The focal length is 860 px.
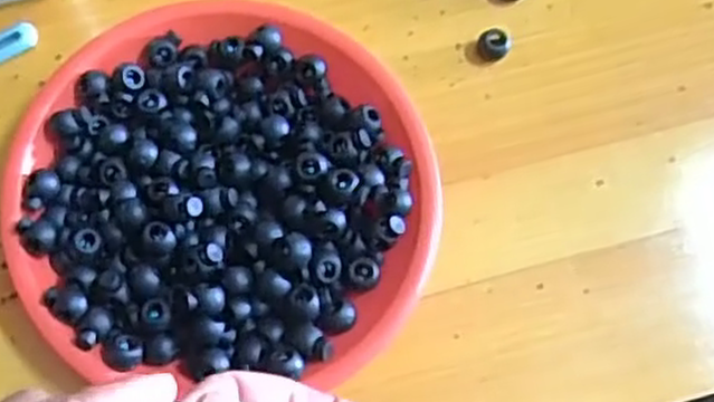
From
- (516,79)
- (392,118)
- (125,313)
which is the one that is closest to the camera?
(125,313)

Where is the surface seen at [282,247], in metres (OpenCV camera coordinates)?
(-0.033, 0.020, 0.377)

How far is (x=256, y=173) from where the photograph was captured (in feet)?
1.322

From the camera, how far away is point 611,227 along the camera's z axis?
0.429 m

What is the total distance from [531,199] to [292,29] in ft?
0.465

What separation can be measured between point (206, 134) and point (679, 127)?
0.230 metres

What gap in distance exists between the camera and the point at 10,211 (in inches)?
14.76

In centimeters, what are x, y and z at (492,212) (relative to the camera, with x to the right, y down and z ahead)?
(6.4, 0.6, 42.7)

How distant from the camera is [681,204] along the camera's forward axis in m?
0.436

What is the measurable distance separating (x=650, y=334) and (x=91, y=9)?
0.321 metres

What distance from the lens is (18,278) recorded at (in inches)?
14.45

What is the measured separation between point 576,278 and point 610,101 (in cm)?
9.4

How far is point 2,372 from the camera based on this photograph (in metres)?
0.378

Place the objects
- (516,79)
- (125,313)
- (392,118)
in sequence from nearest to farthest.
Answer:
(125,313) < (392,118) < (516,79)

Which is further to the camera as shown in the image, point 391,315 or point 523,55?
point 523,55

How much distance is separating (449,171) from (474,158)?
0.046ft

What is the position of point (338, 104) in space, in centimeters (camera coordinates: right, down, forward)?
(-1.0, -4.6, 41.5)

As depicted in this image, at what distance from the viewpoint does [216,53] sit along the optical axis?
1.375ft

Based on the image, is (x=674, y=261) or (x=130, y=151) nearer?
(x=130, y=151)

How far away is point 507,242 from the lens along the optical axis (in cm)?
42.2

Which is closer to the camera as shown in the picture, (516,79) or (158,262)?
(158,262)

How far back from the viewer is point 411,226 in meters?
0.397

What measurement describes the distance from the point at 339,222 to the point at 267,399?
103 mm
